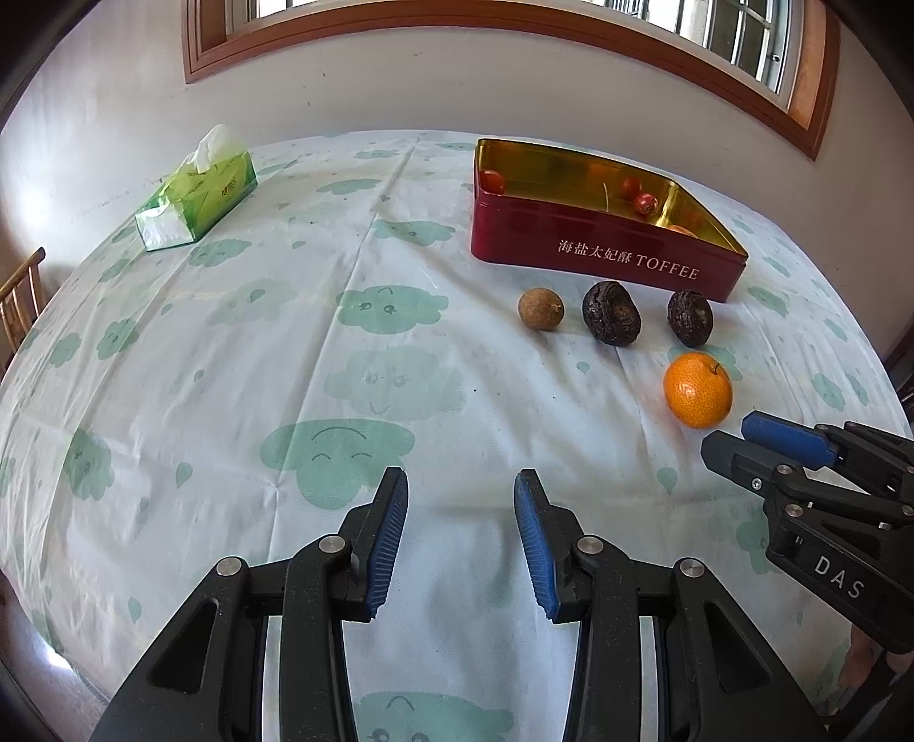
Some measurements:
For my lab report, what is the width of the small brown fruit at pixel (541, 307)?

About 2.5 centimetres

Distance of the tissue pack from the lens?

About 25.5 centimetres

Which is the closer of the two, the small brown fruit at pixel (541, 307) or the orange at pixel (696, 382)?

The orange

